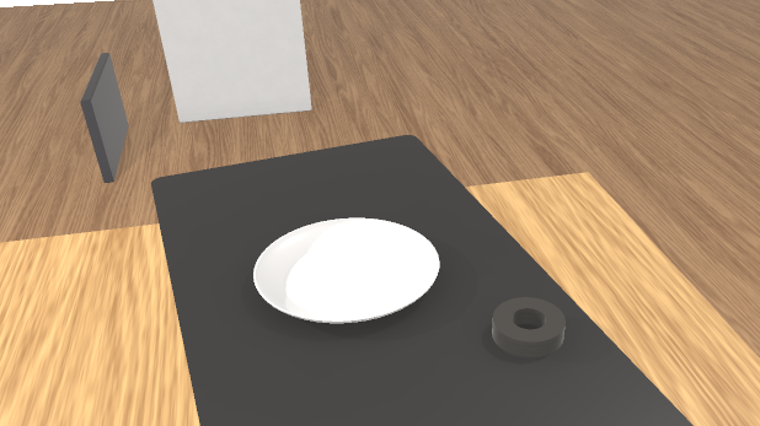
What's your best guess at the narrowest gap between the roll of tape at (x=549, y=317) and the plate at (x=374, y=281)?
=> 7.3 cm.
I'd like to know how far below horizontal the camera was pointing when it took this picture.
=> 30 degrees.
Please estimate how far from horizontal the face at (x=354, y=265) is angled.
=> 0 degrees.
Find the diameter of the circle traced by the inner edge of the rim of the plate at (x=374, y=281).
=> 18.8 cm.
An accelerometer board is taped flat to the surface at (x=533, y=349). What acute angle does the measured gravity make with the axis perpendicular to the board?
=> 90 degrees.
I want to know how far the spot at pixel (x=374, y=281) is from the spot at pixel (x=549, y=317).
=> 19.1 cm.
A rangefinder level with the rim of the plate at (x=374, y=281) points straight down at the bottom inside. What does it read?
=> 1.6 cm.
